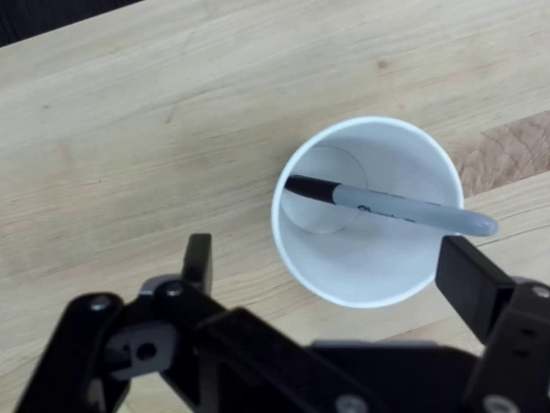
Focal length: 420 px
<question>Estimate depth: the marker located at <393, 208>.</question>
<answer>0.211 meters</answer>
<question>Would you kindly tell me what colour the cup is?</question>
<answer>White</answer>
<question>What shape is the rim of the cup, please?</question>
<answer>Round, like a circle</answer>
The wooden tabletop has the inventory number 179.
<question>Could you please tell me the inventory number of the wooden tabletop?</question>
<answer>The inventory number of the wooden tabletop is 179.</answer>
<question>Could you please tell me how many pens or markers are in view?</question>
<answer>There is one marker in view.</answer>
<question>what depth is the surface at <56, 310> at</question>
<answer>0.290 meters</answer>
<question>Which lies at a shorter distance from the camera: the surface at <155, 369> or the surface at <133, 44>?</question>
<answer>the surface at <155, 369></answer>
